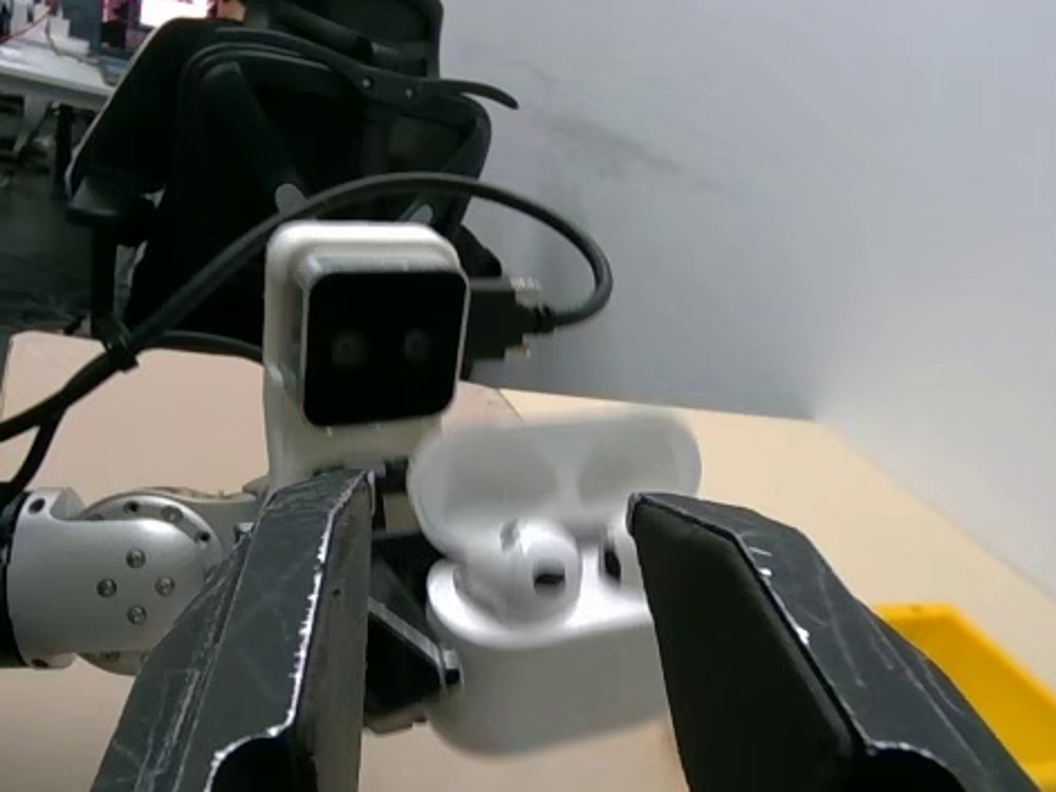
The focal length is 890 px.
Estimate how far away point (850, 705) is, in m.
0.061
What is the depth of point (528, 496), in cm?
17.5
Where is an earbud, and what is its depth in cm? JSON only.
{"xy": [525, 575], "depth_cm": 16.3}
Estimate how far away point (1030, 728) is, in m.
0.436
